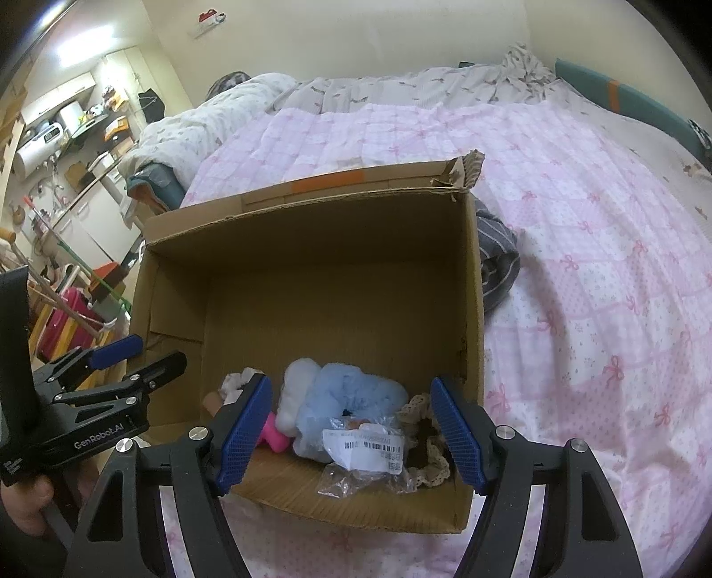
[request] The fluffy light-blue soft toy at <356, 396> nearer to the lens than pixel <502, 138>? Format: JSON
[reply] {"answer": true}
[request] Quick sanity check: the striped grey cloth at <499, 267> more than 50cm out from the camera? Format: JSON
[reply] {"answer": false}
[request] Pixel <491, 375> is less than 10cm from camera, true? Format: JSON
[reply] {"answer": false}
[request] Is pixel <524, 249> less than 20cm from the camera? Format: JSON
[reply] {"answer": false}
